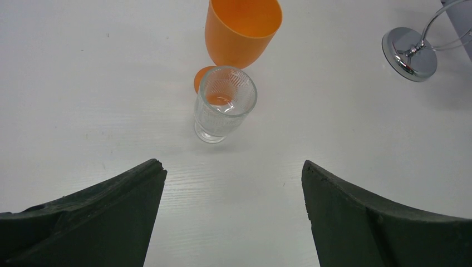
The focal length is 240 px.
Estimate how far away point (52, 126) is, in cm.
31.1
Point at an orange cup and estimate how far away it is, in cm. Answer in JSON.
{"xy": [243, 20], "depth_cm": 30.3}
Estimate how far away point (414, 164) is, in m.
0.471
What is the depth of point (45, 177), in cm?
29.0
